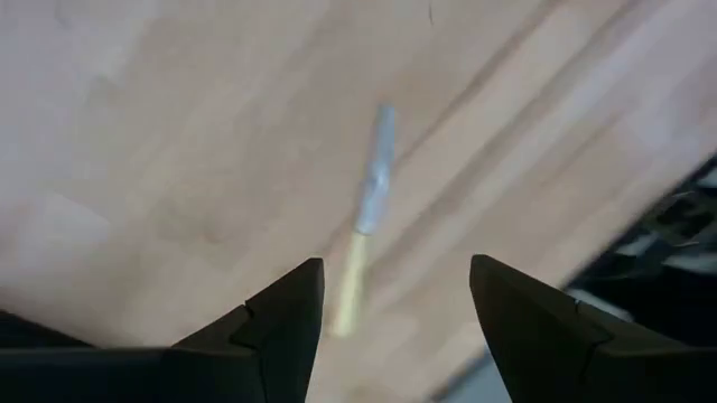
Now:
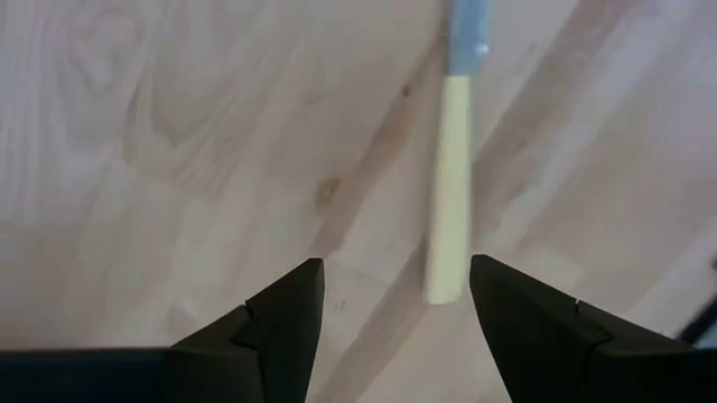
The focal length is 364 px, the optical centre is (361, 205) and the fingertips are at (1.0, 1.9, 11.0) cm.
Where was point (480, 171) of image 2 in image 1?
[367, 275]
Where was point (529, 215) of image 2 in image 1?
[390, 297]
